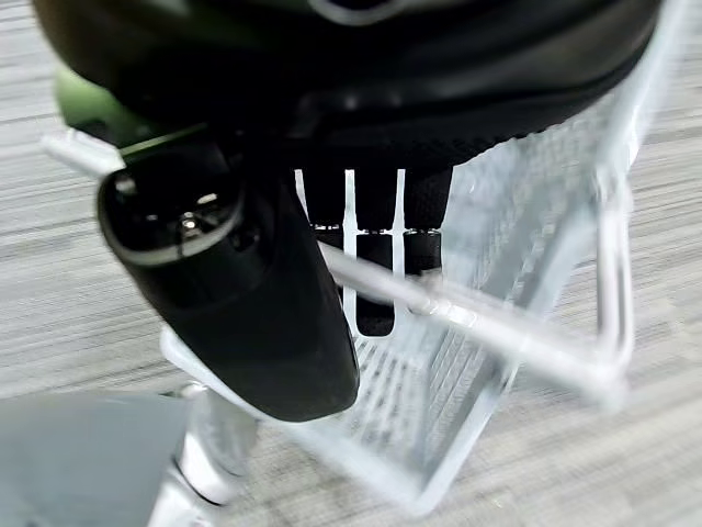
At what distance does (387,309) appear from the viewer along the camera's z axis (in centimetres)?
12.5

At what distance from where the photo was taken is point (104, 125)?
0.044m

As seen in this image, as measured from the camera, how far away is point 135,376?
60.6 centimetres

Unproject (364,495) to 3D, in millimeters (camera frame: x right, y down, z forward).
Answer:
(26, 363, 543)

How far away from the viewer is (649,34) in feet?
0.162

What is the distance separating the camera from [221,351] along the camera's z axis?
60 mm

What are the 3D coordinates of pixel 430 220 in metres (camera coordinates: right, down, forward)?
(0.029, -0.019, 0.117)

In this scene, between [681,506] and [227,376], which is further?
[681,506]

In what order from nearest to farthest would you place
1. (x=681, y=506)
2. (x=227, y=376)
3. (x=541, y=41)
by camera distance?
(x=541, y=41) < (x=227, y=376) < (x=681, y=506)

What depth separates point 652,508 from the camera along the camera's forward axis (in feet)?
1.785

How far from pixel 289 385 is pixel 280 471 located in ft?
1.879

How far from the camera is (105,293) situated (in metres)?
0.661

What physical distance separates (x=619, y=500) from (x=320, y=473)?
504 millimetres

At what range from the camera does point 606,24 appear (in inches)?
1.74

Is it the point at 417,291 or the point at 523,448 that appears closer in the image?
the point at 417,291

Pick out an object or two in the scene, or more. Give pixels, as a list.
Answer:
- basket (516, 264)

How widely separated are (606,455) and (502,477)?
19.1cm

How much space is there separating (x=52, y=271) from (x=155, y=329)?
256 mm
